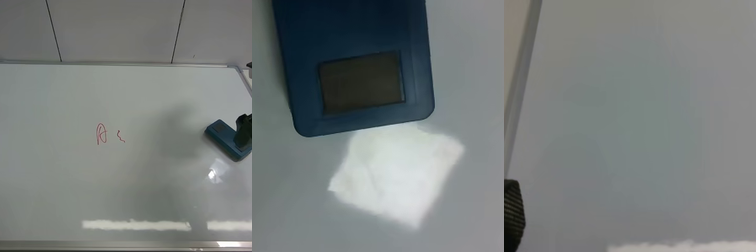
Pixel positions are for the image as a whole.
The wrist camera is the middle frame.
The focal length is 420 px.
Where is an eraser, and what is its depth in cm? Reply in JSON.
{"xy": [345, 12], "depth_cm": 16.7}
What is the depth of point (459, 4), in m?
0.193
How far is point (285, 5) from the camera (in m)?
0.166
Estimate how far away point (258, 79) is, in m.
0.198
